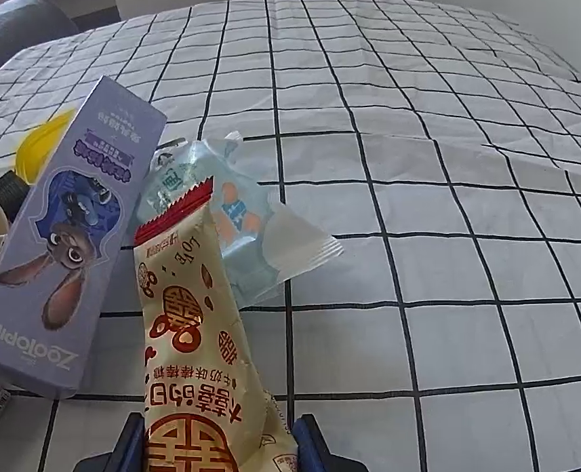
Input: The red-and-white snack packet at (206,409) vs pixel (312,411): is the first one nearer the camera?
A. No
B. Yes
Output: B
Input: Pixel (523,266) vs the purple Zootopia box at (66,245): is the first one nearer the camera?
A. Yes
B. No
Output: B
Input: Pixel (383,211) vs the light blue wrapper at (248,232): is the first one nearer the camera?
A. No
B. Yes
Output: A
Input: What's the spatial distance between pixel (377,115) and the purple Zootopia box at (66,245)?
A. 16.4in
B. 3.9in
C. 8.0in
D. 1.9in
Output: C
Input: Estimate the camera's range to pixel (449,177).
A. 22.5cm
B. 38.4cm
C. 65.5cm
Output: A
